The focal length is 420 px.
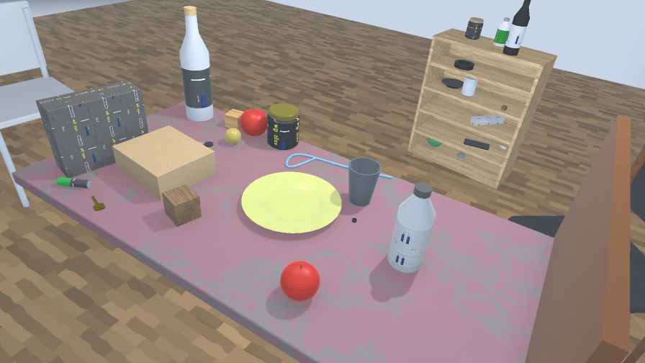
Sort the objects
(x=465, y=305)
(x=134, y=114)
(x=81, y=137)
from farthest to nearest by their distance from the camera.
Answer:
1. (x=134, y=114)
2. (x=81, y=137)
3. (x=465, y=305)

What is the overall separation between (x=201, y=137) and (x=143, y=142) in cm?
18.7

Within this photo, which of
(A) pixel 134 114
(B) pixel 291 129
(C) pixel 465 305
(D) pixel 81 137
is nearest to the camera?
(C) pixel 465 305

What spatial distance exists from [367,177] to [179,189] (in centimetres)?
38.6

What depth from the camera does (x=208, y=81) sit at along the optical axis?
1.172 meters

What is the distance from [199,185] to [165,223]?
14.1 cm

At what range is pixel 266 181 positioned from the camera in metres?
0.978

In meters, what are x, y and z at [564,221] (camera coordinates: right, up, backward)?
(0.496, -0.082, -0.872)

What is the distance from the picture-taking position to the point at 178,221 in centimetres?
84.2

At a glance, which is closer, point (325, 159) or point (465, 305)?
point (465, 305)

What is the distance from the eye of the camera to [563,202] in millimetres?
2525

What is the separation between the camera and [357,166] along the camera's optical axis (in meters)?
0.951

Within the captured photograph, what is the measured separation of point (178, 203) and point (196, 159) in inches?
5.79

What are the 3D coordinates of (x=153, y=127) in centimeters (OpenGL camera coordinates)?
(-46.3, 14.7, -116.5)

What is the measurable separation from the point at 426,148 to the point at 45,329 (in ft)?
7.576

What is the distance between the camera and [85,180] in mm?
919

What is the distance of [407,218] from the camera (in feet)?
2.400

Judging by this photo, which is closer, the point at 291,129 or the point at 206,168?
the point at 206,168

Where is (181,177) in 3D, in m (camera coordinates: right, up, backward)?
(-0.308, 0.009, -0.926)

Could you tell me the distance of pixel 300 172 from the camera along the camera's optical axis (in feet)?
3.416

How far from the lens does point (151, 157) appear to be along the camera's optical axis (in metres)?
0.932

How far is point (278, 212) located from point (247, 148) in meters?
0.280

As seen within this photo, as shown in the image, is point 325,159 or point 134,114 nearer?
point 134,114
